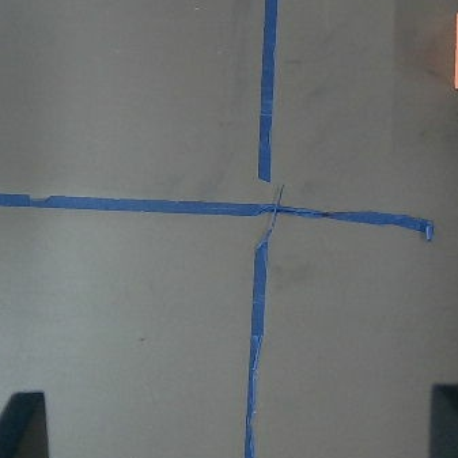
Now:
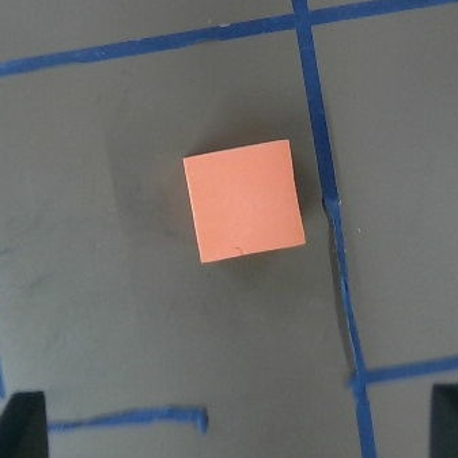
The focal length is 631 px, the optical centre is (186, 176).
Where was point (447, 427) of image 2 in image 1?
on the gripper
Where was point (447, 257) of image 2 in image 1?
out of view
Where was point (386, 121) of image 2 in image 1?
out of view
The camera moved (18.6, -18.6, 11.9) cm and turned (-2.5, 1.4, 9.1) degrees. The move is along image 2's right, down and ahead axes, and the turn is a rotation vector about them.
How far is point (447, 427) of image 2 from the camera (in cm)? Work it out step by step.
Same point in image 1: it moves with the camera, so can't triangulate
Depth by eye ≈ 13.5 cm
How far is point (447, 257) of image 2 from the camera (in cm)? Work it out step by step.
Same point in image 1: out of view, so can't triangulate
Depth by eye ≈ 39.2 cm
